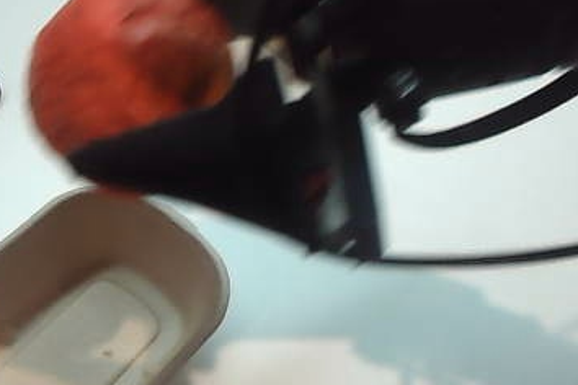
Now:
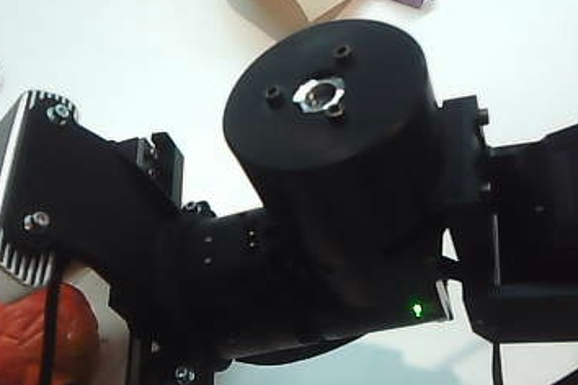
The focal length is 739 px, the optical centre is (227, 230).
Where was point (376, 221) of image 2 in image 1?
moved
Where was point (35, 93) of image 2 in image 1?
moved
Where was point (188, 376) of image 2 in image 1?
moved
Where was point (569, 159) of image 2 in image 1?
moved
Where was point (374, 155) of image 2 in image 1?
moved
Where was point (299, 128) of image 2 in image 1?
moved
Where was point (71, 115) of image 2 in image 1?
moved
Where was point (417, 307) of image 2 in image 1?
moved
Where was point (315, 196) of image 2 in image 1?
moved
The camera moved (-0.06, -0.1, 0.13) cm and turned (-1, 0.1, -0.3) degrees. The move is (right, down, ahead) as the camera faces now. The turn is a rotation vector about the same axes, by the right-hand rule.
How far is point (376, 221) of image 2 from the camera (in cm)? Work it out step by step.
In image 1: it moved, so can't triangulate
Depth ≈ 21.5 cm
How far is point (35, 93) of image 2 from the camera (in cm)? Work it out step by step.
In image 1: it moved, so can't triangulate
Depth ≈ 24.9 cm
